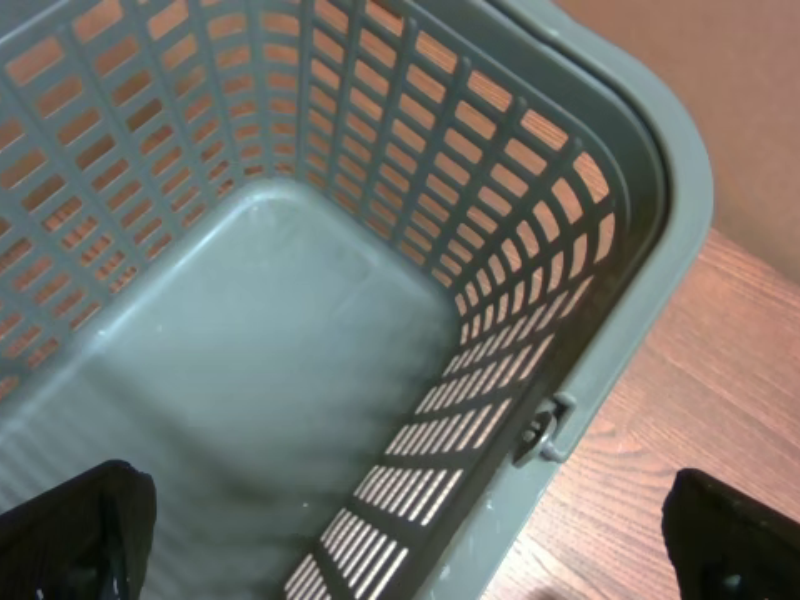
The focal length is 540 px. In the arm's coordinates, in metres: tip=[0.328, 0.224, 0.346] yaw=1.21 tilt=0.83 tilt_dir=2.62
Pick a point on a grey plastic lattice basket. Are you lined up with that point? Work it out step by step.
Grey plastic lattice basket: pixel (285, 235)
Going straight down, the gripper lands at: (322, 501)
Gap right in the picture ~ -0.046 m
Gap up in the picture ~ 0.216 m
Picture right, in the arm's axes = (cos(yaw), sin(yaw)) = (cos(1.21), sin(1.21)) = (0.353, 0.936)
Picture up, in the arm's axes = (-sin(yaw), cos(yaw)) = (-0.936, 0.353)
Move = gap right * picture right + gap up * picture up = -0.046 * (0.353, 0.936) + 0.216 * (-0.936, 0.353) = (-0.218, 0.033) m
Goal = tip + move = (0.328, 0.224) + (-0.218, 0.033) = (0.110, 0.257) m
Length of the move = sqrt((-0.218)**2 + 0.033**2) = 0.220 m
Lined up (within 0.02 m)? 0.220 >= 0.02, so no
